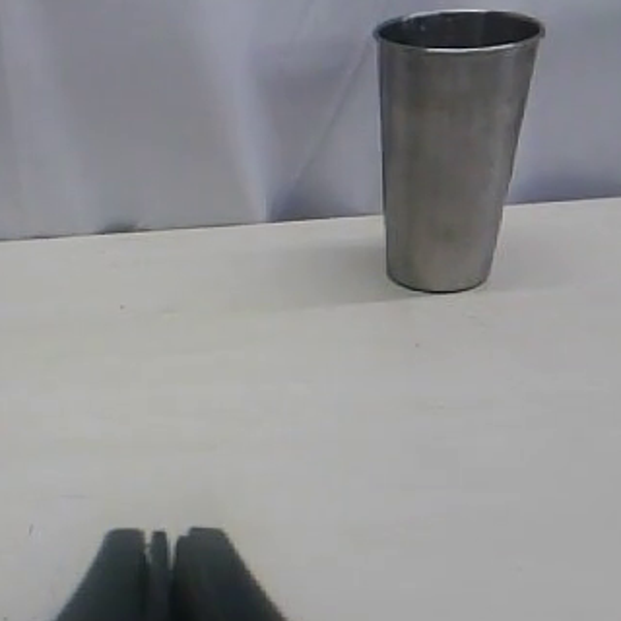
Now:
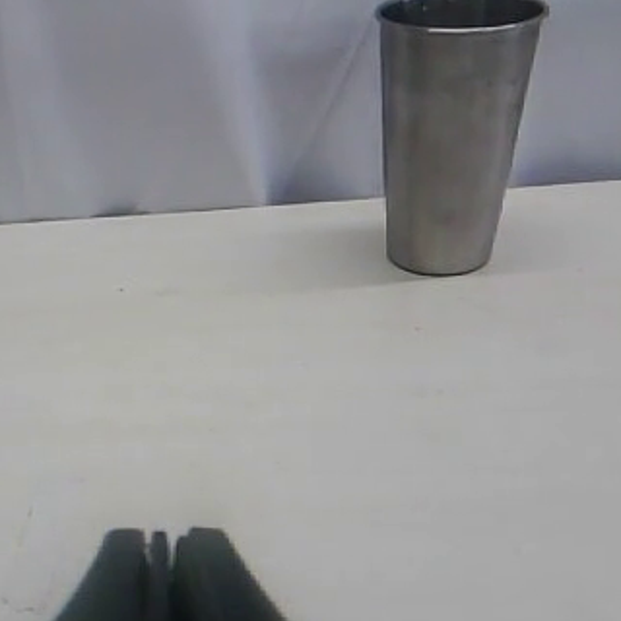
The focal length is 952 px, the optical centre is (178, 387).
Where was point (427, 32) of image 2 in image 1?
[425, 52]
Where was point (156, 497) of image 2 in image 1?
[156, 510]
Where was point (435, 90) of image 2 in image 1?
[433, 109]
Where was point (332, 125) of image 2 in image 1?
[332, 143]
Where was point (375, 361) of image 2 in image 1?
[375, 378]
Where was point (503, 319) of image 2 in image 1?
[502, 335]
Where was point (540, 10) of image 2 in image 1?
[537, 31]
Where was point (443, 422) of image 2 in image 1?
[443, 438]
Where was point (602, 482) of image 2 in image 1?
[602, 498]
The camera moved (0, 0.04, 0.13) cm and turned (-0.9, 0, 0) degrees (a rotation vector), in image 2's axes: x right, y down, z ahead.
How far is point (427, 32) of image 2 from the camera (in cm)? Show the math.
Same point in image 1: (425, 52)
Lens distortion: small
With the camera's turn undone = (425, 52) rotated by (0.9, 0, 0) degrees = (426, 35)
Disparity in y = 35 - 32 = 3 px, too small to triangulate
Depth ≈ 48.9 cm
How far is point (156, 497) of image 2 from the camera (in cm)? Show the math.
Same point in image 1: (156, 510)
Lens distortion: small
With the camera's turn undone = (156, 510) rotated by (0.9, 0, 0) degrees = (156, 495)
Disparity in y = 495 - 497 = -2 px, too small to triangulate
Depth ≈ 41.5 cm
